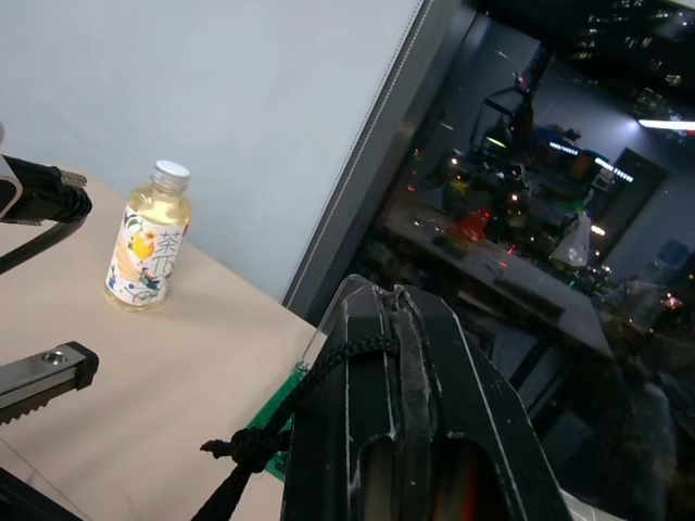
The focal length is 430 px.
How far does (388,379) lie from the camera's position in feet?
0.211

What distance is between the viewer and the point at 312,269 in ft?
2.545

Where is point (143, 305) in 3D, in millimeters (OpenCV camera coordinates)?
(-218, 48, 467)

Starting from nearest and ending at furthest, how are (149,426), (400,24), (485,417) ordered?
1. (485,417)
2. (149,426)
3. (400,24)

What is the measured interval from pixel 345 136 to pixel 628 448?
97.9 cm

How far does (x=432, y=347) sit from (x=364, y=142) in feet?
2.197

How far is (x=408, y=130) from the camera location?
76.8 cm

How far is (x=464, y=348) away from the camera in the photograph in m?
0.070

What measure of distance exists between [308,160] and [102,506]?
0.567 metres

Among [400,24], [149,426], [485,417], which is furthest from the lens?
[400,24]

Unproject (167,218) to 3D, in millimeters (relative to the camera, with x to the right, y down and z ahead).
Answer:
(-181, -44, 440)

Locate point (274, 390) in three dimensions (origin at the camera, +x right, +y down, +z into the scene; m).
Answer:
(-0.078, 0.145, 0.482)

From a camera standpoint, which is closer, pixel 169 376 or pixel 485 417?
pixel 485 417

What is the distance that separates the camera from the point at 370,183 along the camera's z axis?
0.712 m

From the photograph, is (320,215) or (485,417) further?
(320,215)

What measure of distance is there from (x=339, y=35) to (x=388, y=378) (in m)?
0.702

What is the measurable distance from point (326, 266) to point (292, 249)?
70mm

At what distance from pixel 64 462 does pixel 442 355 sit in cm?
35.4

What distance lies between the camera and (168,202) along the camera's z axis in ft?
1.438

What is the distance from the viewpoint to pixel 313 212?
75.3 cm

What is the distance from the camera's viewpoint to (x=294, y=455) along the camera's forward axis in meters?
0.059

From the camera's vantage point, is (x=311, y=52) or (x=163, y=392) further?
(x=311, y=52)

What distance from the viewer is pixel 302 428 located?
0.062m
